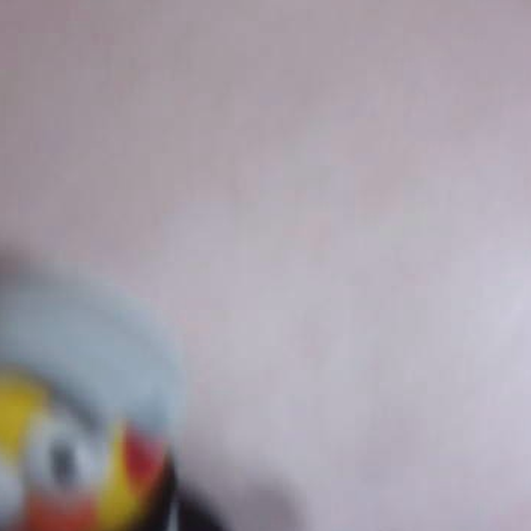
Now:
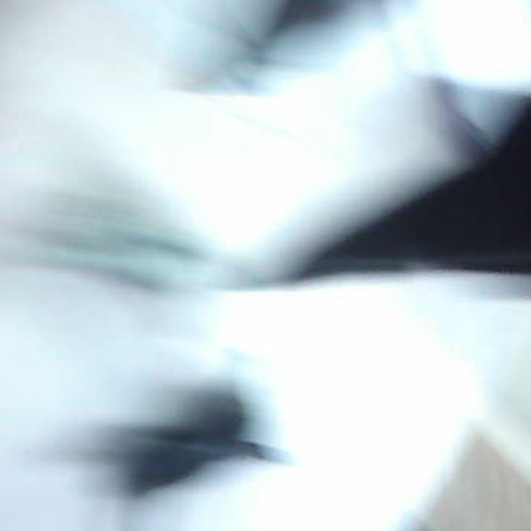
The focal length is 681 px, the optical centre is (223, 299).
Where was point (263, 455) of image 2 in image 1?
out of view
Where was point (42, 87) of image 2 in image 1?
out of view
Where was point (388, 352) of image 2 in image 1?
out of view
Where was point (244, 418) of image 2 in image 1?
out of view
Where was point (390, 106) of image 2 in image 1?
out of view
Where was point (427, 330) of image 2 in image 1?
out of view
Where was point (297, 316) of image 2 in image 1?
out of view
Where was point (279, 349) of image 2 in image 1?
out of view
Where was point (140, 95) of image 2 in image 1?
out of view
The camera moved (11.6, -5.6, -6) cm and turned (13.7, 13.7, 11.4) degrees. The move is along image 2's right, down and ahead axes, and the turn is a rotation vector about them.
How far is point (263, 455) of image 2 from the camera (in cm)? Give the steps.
Same point in image 1: out of view, so can't triangulate
Depth by eye ≈ 23.2 cm
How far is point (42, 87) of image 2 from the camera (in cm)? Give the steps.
Same point in image 1: out of view, so can't triangulate
Depth by eye ≈ 22.3 cm
